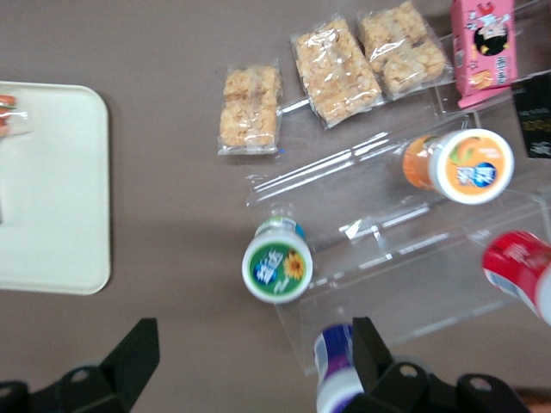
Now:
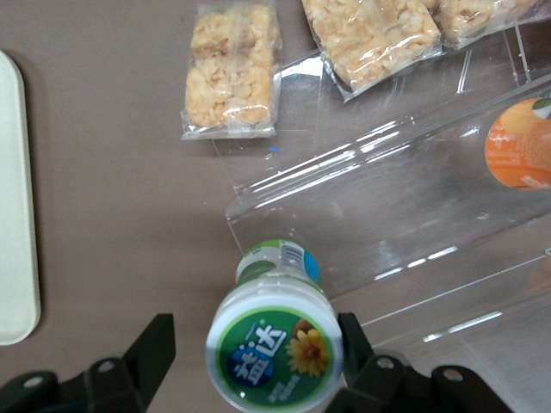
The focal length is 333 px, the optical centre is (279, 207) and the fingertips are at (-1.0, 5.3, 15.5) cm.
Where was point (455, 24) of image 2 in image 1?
[391, 85]
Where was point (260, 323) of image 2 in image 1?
[270, 249]
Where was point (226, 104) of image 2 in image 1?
[246, 132]
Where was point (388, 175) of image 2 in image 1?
[347, 178]
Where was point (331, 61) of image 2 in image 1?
[314, 105]
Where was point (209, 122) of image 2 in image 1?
[235, 144]
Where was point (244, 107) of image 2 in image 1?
[257, 134]
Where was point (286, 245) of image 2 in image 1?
[285, 219]
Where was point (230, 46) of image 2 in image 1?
[249, 94]
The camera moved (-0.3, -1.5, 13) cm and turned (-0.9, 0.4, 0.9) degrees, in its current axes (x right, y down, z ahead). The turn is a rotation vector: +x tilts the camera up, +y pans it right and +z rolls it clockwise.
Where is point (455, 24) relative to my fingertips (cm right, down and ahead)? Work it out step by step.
In image 1: (391, 85)
Lens distortion: small
Corrected for the turn = (391, 85) rotated by (0.9, -0.4, -0.9) degrees = (387, 78)
Parallax in x = 387 - 455 = -68 px
Pixels from centre = 387 - 279 = 108 px
Depth = (focal length * move right - pixels from centre * move ahead) / parallax = (333 * (-0.3) - 108 * 13) / (-68) = (-99.9 - 1404) / (-68) = -1503.9 / (-68) = 22.1 cm
Right of the camera ~ 11.8 cm
Down from the camera ~ -12.3 cm
From the fingertips = (right, down, depth) - fingertips = (11.8, -12.3, 22.1) - (-1.0, 5.3, 15.5) = (12.8, -17.6, 6.6) cm
Would the fingertips close on that exact spot? no
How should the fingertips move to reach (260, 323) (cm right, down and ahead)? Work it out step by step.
In image 1: (270, 249)
Lens distortion: small
Corrected for the turn = (270, 249) rotated by (0.9, -0.4, -0.9) degrees = (268, 244)
Parallax in y = 244 - 323 = -79 px
Pixels from centre = 244 - 207 = 37 px
Depth = (focal length * move down - pixels from centre * move ahead) / parallax = (333 * (-1.5) - 37 * 13) / (-79) = (-499.5 - 481) / (-79) = -980.5 / (-79) = 12.4 cm
Right of the camera = (x - centre x) * depth / focal length = (260 - 279) * 12.4 / 333 = -0.7 cm
Down from the camera = (y - centre y) * depth / focal length = (323 - 207) * 12.4 / 333 = 4.3 cm
From the fingertips = (right, down, depth) - fingertips = (-0.7, 4.3, 12.4) - (-1.0, 5.3, 15.5) = (0.3, -1.0, -3.1) cm
Would the fingertips close on that exact spot? maybe
